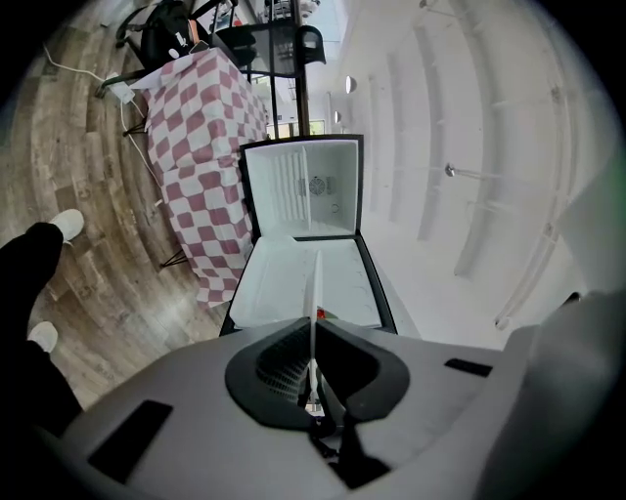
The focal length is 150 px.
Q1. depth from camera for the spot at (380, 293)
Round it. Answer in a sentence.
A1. Judging by eye, the spot at (380, 293) is 0.38 m from the camera.

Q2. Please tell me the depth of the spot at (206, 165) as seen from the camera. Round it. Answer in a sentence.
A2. The spot at (206, 165) lies at roughly 0.40 m from the camera.

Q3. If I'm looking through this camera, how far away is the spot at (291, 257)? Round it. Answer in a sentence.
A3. Along the camera's viewing axis, the spot at (291, 257) is 0.53 m out.

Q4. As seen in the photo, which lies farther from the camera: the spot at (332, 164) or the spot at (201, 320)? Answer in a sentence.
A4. From the camera's viewpoint, the farther of the spot at (332, 164) and the spot at (201, 320) is the spot at (201, 320).

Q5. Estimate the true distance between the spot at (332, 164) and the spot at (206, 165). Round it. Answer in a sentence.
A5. Taking depth into account, the spot at (332, 164) and the spot at (206, 165) are 0.54 m apart.

